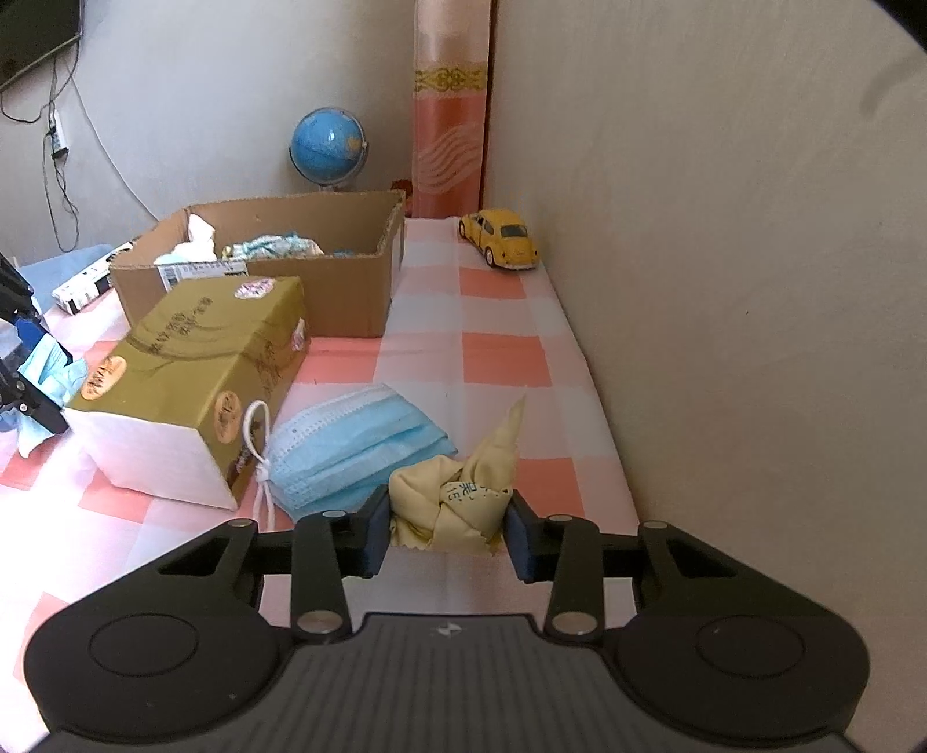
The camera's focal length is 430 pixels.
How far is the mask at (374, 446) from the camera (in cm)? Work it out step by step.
Real size ≈ 9.0 cm
Edges: (258, 464), (446, 436)
Apparent size = √((446 − 258)² + (464 − 436)²) = 190 px
Distance from the camera = focal length × real size / apparent size = 430 × 9.0 / 190 = 20.4 cm
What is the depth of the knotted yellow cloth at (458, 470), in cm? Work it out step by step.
Real size ≈ 3.4 cm
Edges: (413, 465), (514, 478)
Apparent size = √((514 − 413)² + (478 − 465)²) = 102 px
Distance from the camera = focal length × real size / apparent size = 430 × 3.4 / 102 = 14.3 cm
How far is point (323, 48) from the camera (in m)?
0.88
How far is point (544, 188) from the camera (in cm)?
39.4
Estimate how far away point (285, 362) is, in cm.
24.0
